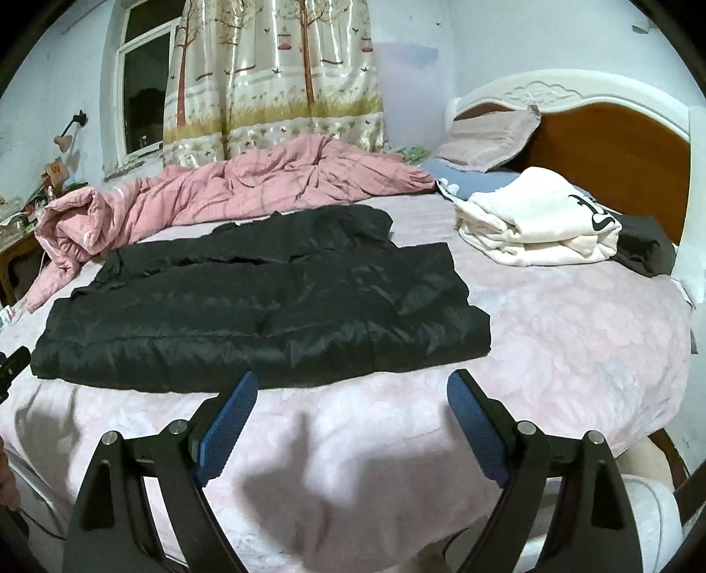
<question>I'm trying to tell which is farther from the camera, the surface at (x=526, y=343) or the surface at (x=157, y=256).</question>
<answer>the surface at (x=157, y=256)</answer>
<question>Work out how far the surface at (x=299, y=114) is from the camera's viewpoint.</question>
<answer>1.115 meters</answer>
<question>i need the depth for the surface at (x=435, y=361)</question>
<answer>0.188 meters</answer>
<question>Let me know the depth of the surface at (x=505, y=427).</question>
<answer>0.069 meters</answer>
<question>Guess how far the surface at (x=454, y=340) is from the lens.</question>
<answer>0.182 meters</answer>
